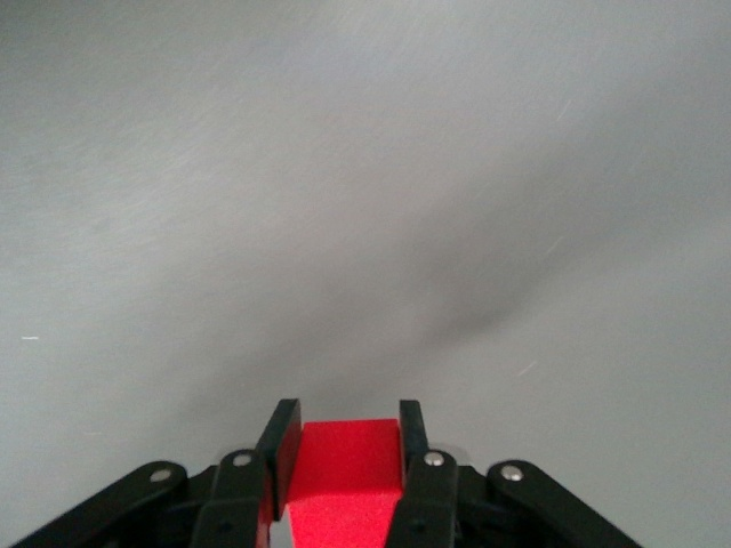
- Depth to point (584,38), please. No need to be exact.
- 0.21 m
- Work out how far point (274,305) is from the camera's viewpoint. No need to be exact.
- 0.24 m
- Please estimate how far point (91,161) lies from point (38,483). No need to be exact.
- 0.21 m
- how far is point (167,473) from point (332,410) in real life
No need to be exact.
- 0.16 m
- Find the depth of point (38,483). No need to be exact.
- 0.28 m
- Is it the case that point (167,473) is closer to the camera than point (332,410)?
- yes
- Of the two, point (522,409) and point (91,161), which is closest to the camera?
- point (91,161)
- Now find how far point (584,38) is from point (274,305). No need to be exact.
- 0.20 m
